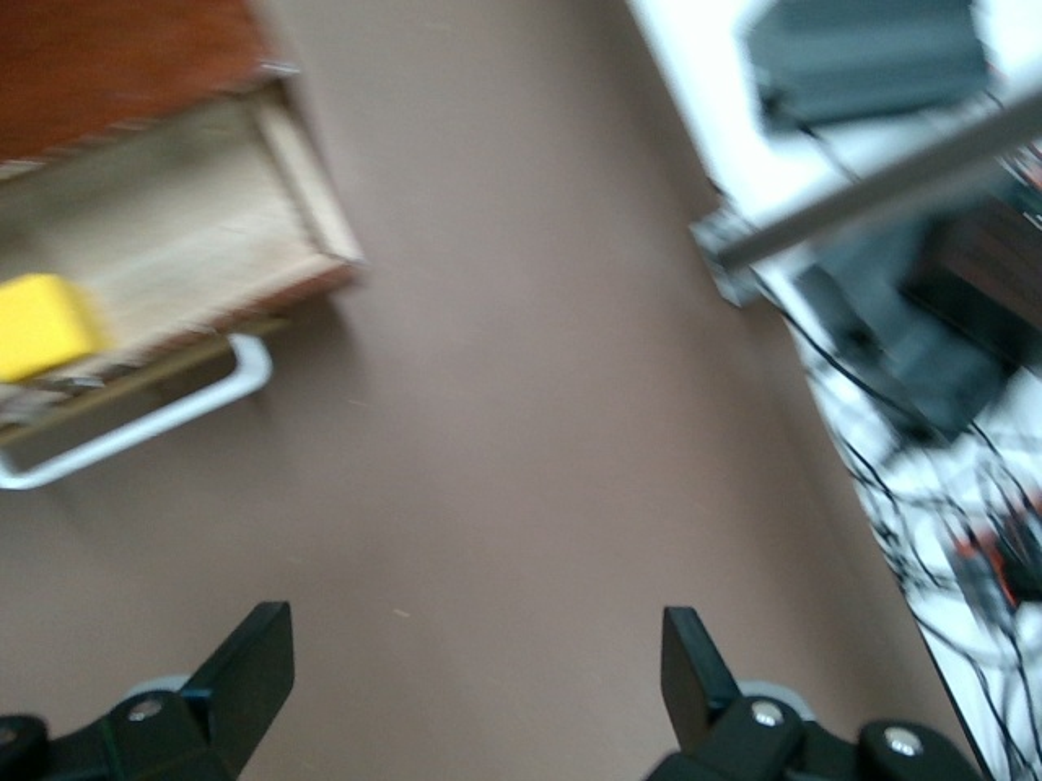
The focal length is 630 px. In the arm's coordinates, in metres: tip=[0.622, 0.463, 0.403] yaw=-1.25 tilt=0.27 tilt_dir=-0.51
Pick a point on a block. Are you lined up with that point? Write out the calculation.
Block: pixel (48, 326)
Spot straight below the gripper: (417, 491)
Gap right in the picture ≈ -0.213 m
Gap up in the picture ≈ 0.113 m
Picture right, in the arm's axes = (cos(yaw), sin(yaw)) = (cos(-1.25), sin(-1.25)) = (0.315, -0.949)
Picture up, in the arm's axes = (-sin(yaw), cos(yaw)) = (0.949, 0.315)
Move = gap right × picture right + gap up × picture up = -0.213 × (0.315, -0.949) + 0.113 × (0.949, 0.315) = (0.040, 0.238) m
Target = tip + move = (0.622, 0.463) + (0.040, 0.238) = (0.662, 0.701) m
Distance to move = √(0.040² + 0.238²) = 0.241 m
Lined up (within 0.02 m)? 0.241 ≥ 0.02, so no
